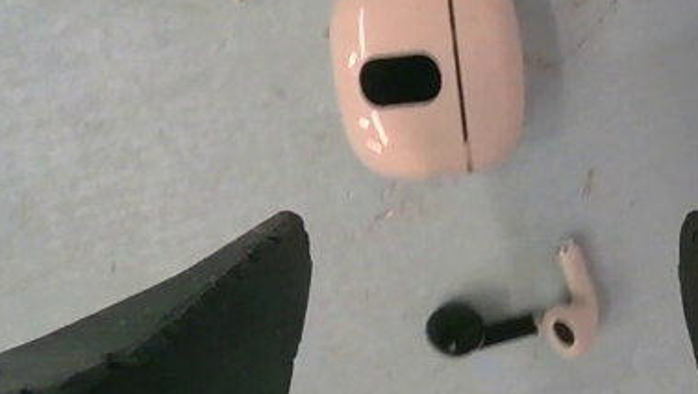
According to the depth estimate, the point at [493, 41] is 7.1 inches from the camera.
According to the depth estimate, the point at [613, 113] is 7.9 inches from the camera.
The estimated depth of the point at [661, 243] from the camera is 8.3 inches.
